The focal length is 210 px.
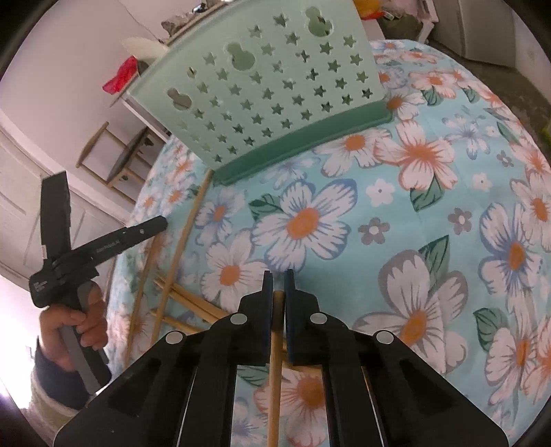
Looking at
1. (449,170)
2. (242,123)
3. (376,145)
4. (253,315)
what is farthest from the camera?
(242,123)

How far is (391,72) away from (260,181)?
0.206 meters

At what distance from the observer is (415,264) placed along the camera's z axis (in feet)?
0.310

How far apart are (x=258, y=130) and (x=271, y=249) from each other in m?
0.101

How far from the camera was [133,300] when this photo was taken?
18.9 centimetres

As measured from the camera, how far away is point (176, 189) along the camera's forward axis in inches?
9.91

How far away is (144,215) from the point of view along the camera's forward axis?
0.265 metres

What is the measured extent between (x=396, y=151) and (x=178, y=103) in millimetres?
169

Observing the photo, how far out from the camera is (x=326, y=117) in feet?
0.514

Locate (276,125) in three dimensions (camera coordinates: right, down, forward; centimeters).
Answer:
(-0.4, -8.4, 16.2)

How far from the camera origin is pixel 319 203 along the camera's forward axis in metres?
0.134

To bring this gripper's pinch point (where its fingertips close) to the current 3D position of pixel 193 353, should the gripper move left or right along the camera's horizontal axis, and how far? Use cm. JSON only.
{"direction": "left", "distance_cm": 3.3}

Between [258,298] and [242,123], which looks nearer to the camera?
[258,298]

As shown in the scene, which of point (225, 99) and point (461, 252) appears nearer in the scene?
point (461, 252)

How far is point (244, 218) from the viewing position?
162mm

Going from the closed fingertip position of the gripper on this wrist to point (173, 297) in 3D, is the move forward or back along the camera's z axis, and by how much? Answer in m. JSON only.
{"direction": "forward", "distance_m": 0.036}

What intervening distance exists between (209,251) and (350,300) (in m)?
0.119

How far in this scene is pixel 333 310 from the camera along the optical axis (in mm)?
104

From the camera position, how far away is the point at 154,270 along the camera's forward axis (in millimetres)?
198

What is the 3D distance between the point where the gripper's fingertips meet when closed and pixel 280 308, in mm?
25

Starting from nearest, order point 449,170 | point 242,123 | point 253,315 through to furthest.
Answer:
point 253,315 < point 449,170 < point 242,123

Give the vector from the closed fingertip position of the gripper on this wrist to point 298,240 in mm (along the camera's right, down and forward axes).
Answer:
(9, -28, 1)

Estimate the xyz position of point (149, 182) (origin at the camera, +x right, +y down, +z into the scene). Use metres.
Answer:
(-0.228, -0.076, 0.310)

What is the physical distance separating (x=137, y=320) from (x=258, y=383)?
0.155 m

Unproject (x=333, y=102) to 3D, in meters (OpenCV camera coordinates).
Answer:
(0.042, -0.099, 0.144)

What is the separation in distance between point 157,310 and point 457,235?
0.242m

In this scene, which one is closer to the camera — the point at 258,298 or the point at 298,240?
the point at 258,298
